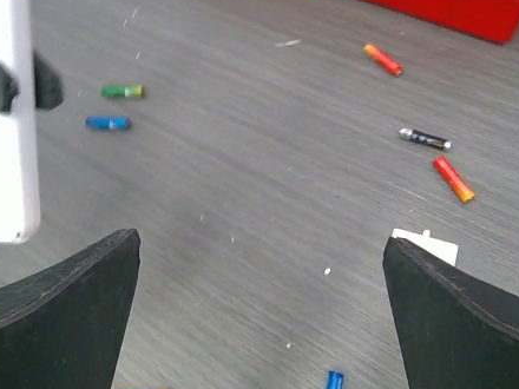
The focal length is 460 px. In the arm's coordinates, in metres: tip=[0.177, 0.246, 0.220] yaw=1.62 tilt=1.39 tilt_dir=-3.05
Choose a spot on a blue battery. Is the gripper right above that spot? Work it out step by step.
Blue battery: at (335, 380)
Spot straight below the gripper: (315, 356)
Error right in the image ~ 0.014 m
Error up in the image ~ -0.017 m
Image right, in the arm's axes = (cos(yaw), sin(yaw)) = (cos(1.62), sin(1.62)) = (-0.049, 0.999)
Image up, in the arm's axes = (-sin(yaw), cos(yaw)) = (-0.999, -0.049)
Move = error right * image right + error up * image up = 0.014 * (-0.049, 0.999) + (-0.017) * (-0.999, -0.049) = (0.016, 0.015) m
New position = tip + move = (0.177, 0.246) + (0.016, 0.015) = (0.193, 0.261) m
Length of the move = sqrt(0.016**2 + 0.015**2) = 0.022 m
Lined up (within 0.02 m)? 0.022 >= 0.02, so no
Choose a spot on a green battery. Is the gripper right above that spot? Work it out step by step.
Green battery: at (113, 91)
Spot straight below the gripper: (315, 356)
Error right in the image ~ -0.186 m
Error up in the image ~ 0.249 m
Image right, in the arm's axes = (cos(yaw), sin(yaw)) = (cos(1.62), sin(1.62)) = (-0.049, 0.999)
Image up, in the arm's axes = (-sin(yaw), cos(yaw)) = (-0.999, -0.049)
Move = error right * image right + error up * image up = -0.186 * (-0.049, 0.999) + 0.249 * (-0.999, -0.049) = (-0.240, -0.198) m
New position = tip + move = (0.177, 0.246) + (-0.240, -0.198) = (-0.063, 0.048) m
Length of the move = sqrt((-0.240)**2 + (-0.198)**2) = 0.311 m
Lined up (within 0.02 m)? 0.311 >= 0.02, so no
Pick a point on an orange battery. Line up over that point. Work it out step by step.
Orange battery: at (444, 166)
Spot straight below the gripper: (315, 356)
Error right in the image ~ 0.110 m
Error up in the image ~ 0.141 m
Image right, in the arm's axes = (cos(yaw), sin(yaw)) = (cos(1.62), sin(1.62)) = (-0.049, 0.999)
Image up, in the arm's axes = (-sin(yaw), cos(yaw)) = (-0.999, -0.049)
Move = error right * image right + error up * image up = 0.110 * (-0.049, 0.999) + 0.141 * (-0.999, -0.049) = (-0.146, 0.103) m
New position = tip + move = (0.177, 0.246) + (-0.146, 0.103) = (0.031, 0.349) m
Length of the move = sqrt((-0.146)**2 + 0.103**2) = 0.179 m
Lined up before the move (within 0.02 m)? 0.179 >= 0.02, so no
